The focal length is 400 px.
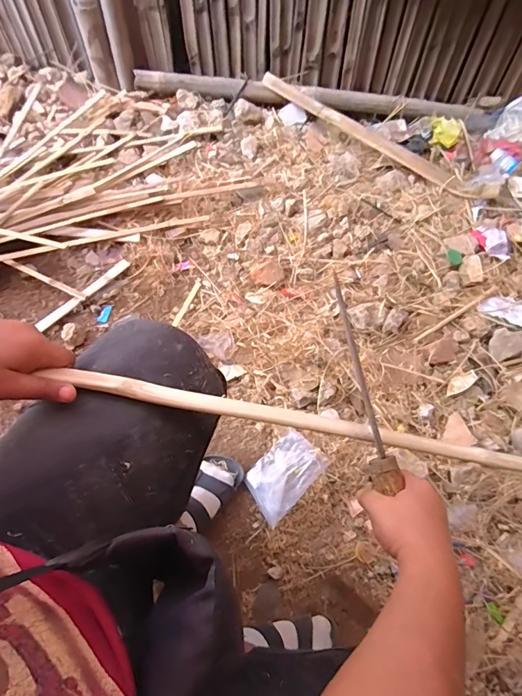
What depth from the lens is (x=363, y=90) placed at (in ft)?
4.277

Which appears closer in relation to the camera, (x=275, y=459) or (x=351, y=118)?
(x=275, y=459)

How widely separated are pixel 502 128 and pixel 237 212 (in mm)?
807

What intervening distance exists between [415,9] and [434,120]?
0.248m

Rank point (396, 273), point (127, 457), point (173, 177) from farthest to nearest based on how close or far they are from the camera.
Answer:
point (173, 177) → point (396, 273) → point (127, 457)

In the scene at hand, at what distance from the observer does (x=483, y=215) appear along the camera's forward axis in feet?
3.601

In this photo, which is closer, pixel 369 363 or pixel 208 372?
pixel 208 372

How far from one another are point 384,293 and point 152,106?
85.0 cm

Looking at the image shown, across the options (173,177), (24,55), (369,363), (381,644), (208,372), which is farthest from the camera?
(24,55)

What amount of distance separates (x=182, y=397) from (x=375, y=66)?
1.230m

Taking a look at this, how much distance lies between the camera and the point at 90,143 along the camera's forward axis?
1.204m

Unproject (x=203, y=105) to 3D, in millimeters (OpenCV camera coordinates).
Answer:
(-157, -649, 1260)

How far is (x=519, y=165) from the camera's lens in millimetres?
1182

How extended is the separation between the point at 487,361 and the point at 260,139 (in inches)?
34.13

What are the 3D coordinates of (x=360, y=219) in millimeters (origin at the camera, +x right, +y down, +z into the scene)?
(257, -309, 1091)

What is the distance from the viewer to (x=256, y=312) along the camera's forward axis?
3.140ft

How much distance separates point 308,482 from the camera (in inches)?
29.18

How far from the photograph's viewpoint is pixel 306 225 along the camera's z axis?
1.098 meters

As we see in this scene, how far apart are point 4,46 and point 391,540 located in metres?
1.614

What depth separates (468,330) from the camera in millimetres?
907

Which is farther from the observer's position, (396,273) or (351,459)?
(396,273)

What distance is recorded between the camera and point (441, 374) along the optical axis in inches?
34.01

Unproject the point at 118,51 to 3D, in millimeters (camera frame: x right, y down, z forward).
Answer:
(-378, -768, 1242)
